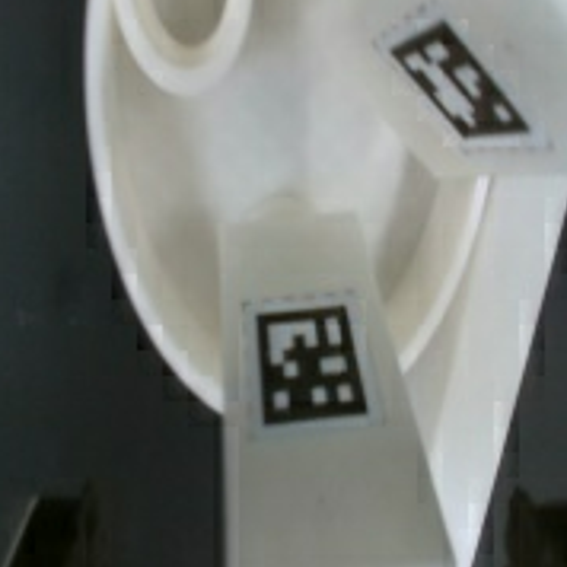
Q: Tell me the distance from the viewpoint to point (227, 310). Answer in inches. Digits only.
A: 4.5
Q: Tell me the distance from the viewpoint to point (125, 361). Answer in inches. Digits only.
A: 6.5
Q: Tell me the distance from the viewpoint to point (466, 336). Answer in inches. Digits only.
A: 5.6
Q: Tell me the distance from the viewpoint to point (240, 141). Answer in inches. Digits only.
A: 5.8
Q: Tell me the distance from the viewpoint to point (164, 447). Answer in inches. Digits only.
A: 6.8
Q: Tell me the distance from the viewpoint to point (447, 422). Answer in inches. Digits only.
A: 5.8
